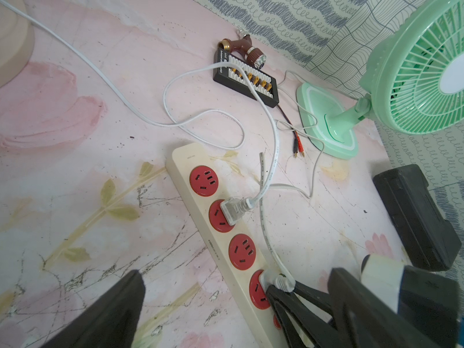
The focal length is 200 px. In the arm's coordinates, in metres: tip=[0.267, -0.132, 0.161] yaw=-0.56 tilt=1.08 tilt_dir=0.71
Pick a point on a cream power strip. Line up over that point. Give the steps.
Cream power strip: at (237, 256)
Going straight down, the gripper lands at: (168, 286)
Offset right in the picture ≈ 0.065 m
Offset up in the picture ≈ 0.029 m
Picture right, in the arm's axes = (cos(yaw), sin(yaw)) = (cos(-0.56), sin(-0.56)) = (0.847, -0.531)
Picture up, in the arm's axes = (-sin(yaw), cos(yaw)) = (0.531, 0.847)
Move = offset right · picture right + offset up · picture up = 0.065 · (0.847, -0.531) + 0.029 · (0.531, 0.847) = (0.070, -0.010) m
Goal = tip + move = (0.267, -0.132) + (0.070, -0.010) = (0.337, -0.142) m
Distance to move = √(0.070² + (-0.010)²) = 0.071 m
Lined up to begin with (within 0.02 m)? 0.071 ≥ 0.02, so no
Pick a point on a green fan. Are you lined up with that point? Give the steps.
Green fan: at (444, 64)
Going straight down, the gripper lands at: (168, 286)
Offset right in the picture ≈ 0.304 m
Offset up in the picture ≈ 0.270 m
Picture right, in the arm's axes = (cos(yaw), sin(yaw)) = (cos(-0.56), sin(-0.56)) = (0.847, -0.531)
Picture up, in the arm's axes = (-sin(yaw), cos(yaw)) = (0.531, 0.847)
Move = offset right · picture right + offset up · picture up = 0.304 · (0.847, -0.531) + 0.270 · (0.531, 0.847) = (0.401, 0.067) m
Goal = tip + move = (0.267, -0.132) + (0.401, 0.067) = (0.668, -0.065) m
Distance to move = √(0.401² + 0.067²) = 0.407 m
Lined up (within 0.02 m)? 0.407 ≥ 0.02, so no
